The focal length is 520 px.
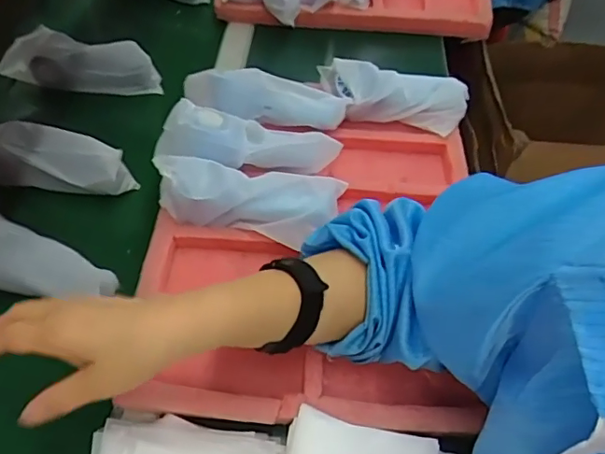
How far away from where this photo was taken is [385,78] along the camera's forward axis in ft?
2.067

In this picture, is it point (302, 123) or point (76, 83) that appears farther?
point (76, 83)

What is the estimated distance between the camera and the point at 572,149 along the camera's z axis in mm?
1092

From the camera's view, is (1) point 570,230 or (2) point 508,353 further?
(2) point 508,353

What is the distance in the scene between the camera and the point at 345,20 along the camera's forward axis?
32.37 inches

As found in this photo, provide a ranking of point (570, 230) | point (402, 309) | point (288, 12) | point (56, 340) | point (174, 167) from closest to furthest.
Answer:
1. point (570, 230)
2. point (56, 340)
3. point (402, 309)
4. point (174, 167)
5. point (288, 12)

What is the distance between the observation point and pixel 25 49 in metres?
0.688

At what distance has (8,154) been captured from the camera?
571mm

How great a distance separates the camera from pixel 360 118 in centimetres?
65.5

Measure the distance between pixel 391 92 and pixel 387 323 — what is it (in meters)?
0.328

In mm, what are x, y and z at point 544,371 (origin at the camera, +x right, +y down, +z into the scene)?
(132, 78, 284)

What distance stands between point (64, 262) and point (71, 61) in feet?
1.058

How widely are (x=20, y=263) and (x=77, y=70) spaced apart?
1.075 feet

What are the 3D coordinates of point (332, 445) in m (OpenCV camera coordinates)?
(0.024, 0.170, 0.407)

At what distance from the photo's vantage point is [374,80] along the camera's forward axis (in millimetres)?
626

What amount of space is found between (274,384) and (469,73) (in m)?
1.051

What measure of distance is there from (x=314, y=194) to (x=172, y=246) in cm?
15.3

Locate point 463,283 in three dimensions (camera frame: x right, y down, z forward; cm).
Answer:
(10.8, 3.8, 35.0)

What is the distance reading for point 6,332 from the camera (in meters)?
0.352

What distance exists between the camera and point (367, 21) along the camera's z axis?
81.7cm

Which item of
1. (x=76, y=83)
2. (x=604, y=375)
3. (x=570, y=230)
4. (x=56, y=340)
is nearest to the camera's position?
(x=604, y=375)

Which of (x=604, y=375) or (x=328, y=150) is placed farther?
(x=328, y=150)

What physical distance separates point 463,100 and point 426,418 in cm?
40.0
